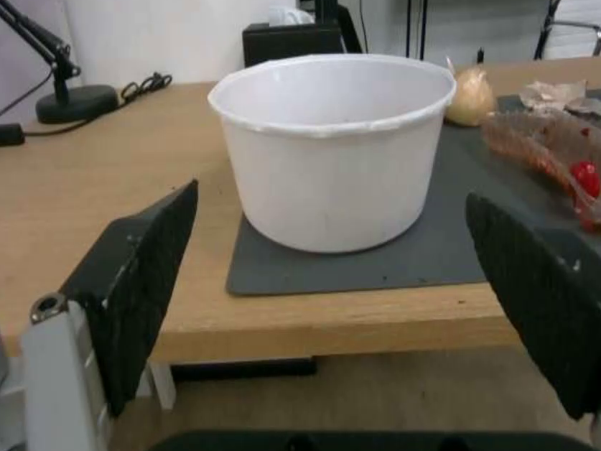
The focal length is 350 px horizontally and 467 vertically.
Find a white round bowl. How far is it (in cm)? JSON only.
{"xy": [331, 134], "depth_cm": 23.3}
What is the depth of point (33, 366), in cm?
6.2
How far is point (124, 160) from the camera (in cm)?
48.9
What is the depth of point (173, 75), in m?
0.848
